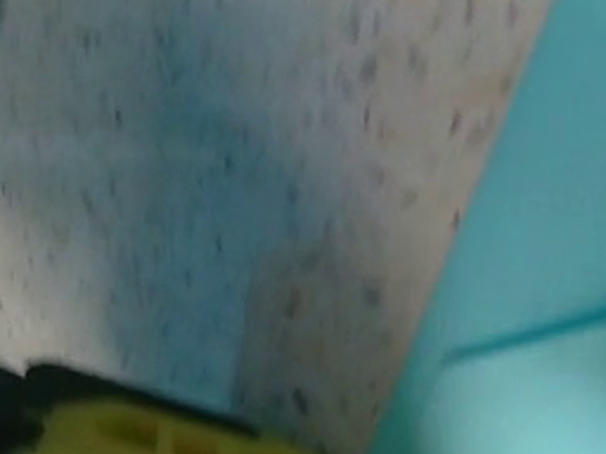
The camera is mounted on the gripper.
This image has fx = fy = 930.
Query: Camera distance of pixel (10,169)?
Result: Approximately 9.0 in.
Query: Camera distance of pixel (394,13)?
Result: Approximately 5.5 in.
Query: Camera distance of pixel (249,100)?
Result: Approximately 6.5 in.
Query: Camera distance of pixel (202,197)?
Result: Approximately 7.0 in.
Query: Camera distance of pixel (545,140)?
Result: Approximately 4.9 in.
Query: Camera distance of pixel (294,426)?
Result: Approximately 6.5 in.
